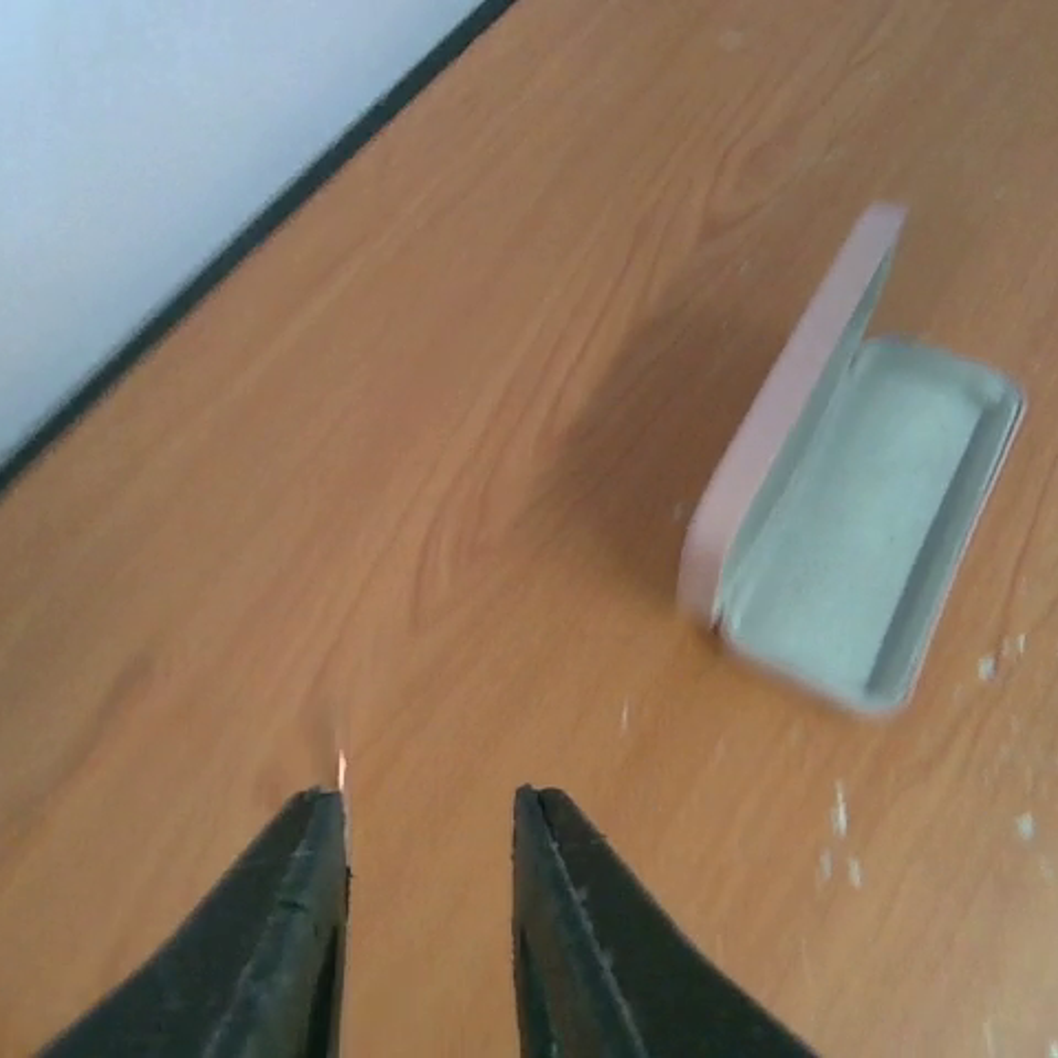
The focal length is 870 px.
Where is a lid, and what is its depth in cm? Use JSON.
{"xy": [832, 325], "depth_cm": 29.5}
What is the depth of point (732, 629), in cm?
32.7
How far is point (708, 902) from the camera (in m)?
0.29
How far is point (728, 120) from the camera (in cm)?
45.9
